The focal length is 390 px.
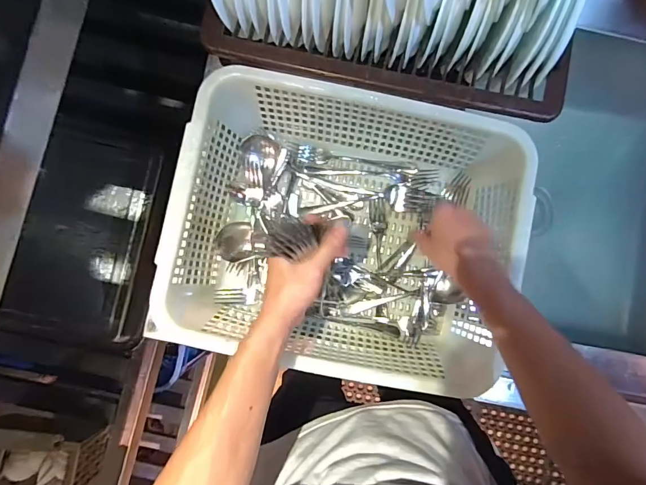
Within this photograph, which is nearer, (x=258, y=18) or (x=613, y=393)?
(x=613, y=393)

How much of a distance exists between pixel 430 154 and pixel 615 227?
536 millimetres

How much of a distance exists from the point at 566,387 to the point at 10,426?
0.89 metres

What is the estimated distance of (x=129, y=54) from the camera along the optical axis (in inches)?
30.87

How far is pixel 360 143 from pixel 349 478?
1.405ft

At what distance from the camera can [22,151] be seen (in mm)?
343

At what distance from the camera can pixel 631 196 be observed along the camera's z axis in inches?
30.50

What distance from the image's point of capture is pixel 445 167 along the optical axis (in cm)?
57.7

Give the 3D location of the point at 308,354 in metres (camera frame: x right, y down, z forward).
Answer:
(-0.016, 0.137, 0.479)

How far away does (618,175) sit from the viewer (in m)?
0.79

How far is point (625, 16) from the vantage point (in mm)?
638

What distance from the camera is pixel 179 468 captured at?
32.5cm

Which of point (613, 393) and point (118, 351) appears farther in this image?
point (118, 351)

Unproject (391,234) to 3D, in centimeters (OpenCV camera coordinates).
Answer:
(10.6, -1.2, 59.1)

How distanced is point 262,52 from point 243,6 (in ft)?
0.17

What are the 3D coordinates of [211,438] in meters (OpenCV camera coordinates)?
(-0.093, 0.165, 0.338)

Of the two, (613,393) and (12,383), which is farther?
(12,383)

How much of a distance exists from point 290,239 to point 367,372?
197 mm

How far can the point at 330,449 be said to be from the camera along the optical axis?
44.4 cm

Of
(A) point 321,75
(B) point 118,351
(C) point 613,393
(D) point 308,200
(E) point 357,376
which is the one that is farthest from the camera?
(B) point 118,351

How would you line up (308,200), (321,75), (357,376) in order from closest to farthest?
(357,376)
(321,75)
(308,200)

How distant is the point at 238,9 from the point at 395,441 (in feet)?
1.78

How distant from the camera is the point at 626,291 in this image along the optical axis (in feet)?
2.53
